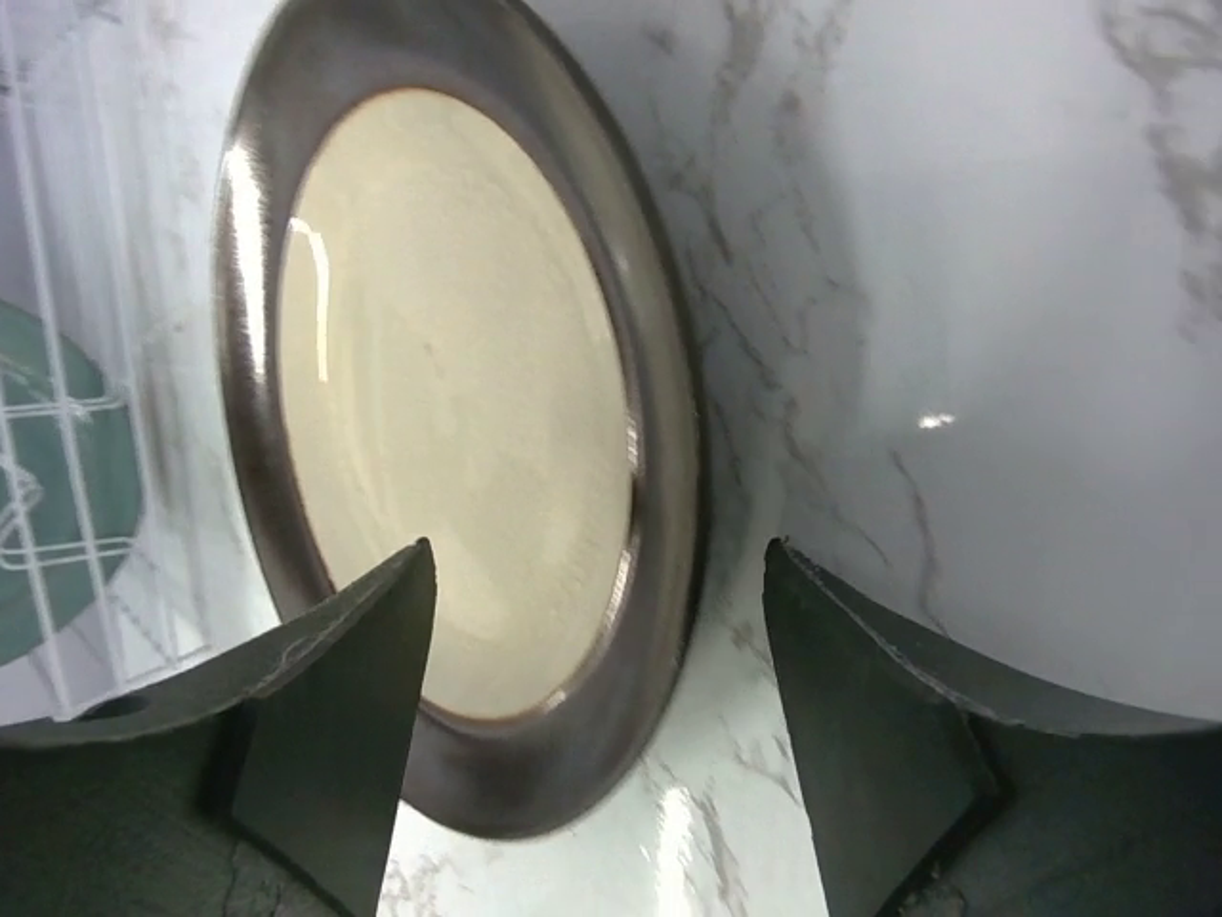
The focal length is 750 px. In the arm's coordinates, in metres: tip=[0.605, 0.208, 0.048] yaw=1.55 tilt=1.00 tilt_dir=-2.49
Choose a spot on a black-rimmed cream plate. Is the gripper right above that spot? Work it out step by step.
Black-rimmed cream plate: at (455, 358)
Spot straight below the gripper: (687, 537)
Offset right in the picture ≈ -0.069 m
Offset up in the picture ≈ 0.041 m
Picture right, in the arm's axes = (cos(yaw), sin(yaw)) = (cos(1.55), sin(1.55)) = (0.021, 1.000)
Picture up, in the arm's axes = (-sin(yaw), cos(yaw)) = (-1.000, 0.021)
Move = offset right × picture right + offset up × picture up = -0.069 × (0.021, 1.000) + 0.041 × (-1.000, 0.021) = (-0.042, -0.068) m
Target = tip + move = (0.605, 0.208) + (-0.042, -0.068) = (0.563, 0.140) m
Distance to move = √((-0.042)² + (-0.068)²) = 0.080 m
Lined up (within 0.02 m)? 0.080 ≥ 0.02, so no
